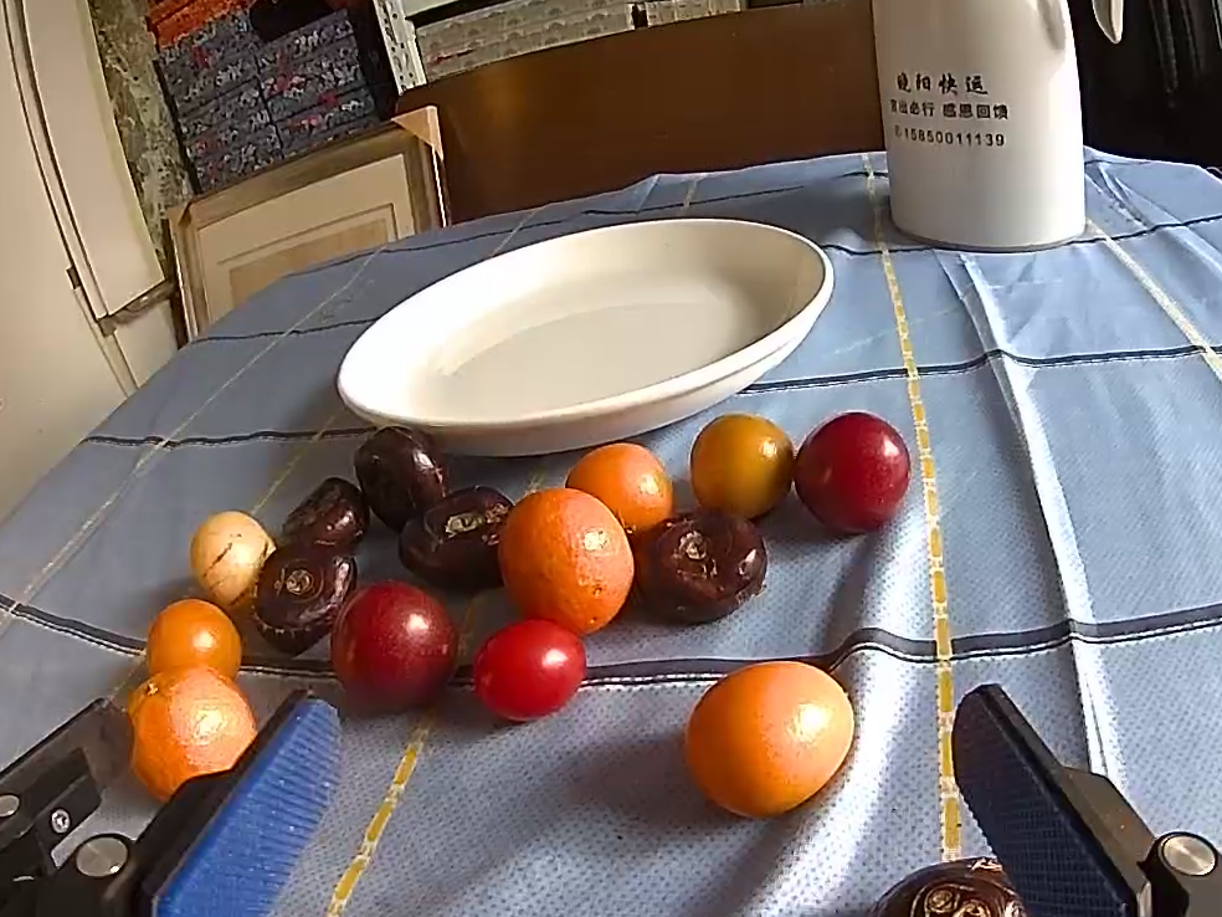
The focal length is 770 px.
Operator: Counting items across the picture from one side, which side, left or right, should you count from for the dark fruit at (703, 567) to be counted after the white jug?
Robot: right
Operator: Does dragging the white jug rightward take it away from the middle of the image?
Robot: yes
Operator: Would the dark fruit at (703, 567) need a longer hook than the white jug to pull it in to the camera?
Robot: no
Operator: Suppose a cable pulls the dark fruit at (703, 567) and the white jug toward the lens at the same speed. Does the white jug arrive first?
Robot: no
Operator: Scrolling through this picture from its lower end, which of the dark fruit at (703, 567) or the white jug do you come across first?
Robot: the dark fruit
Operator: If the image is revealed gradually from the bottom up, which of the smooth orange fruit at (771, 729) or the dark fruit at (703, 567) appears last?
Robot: the dark fruit
